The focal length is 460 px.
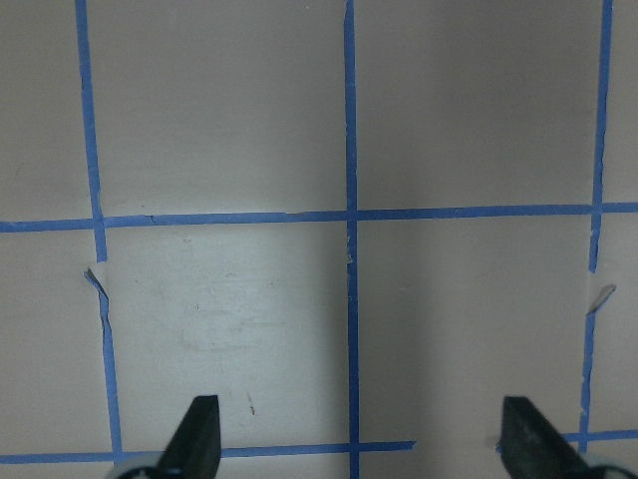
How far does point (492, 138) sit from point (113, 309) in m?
0.403

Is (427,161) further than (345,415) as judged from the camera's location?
No

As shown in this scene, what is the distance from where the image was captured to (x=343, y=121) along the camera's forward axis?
1.429 feet

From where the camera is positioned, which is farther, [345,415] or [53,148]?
[345,415]

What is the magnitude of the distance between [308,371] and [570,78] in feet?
1.250

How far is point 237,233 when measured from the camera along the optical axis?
44.6cm

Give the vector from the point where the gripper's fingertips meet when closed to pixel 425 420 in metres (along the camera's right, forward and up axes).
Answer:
(0.095, 0.318, -0.128)

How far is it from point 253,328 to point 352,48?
28.4 cm

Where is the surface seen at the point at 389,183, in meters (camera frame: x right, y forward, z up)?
(0.065, 0.445, 0.056)

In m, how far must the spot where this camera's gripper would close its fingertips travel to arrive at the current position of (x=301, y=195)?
0.303

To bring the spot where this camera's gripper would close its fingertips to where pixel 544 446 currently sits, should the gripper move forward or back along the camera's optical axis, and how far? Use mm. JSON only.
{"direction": "back", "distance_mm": 43}

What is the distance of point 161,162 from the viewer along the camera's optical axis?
17.12 inches

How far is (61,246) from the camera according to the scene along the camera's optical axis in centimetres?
44.2

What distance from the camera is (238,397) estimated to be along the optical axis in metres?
0.468

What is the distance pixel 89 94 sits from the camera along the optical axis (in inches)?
16.72

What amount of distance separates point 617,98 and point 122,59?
1.533 feet

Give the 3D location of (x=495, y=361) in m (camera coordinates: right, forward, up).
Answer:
(0.178, 0.472, -0.123)

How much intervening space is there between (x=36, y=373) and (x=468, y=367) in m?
0.433

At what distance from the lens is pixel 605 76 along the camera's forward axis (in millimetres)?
439

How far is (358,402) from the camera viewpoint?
0.473 m

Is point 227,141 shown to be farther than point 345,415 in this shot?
No

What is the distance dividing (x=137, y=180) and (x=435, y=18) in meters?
0.316

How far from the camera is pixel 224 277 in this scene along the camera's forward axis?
0.452 metres

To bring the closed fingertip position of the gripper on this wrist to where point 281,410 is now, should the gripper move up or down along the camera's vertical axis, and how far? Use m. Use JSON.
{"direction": "down", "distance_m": 0.115}

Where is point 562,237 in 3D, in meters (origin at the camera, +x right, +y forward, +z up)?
(0.239, 0.458, 0.004)
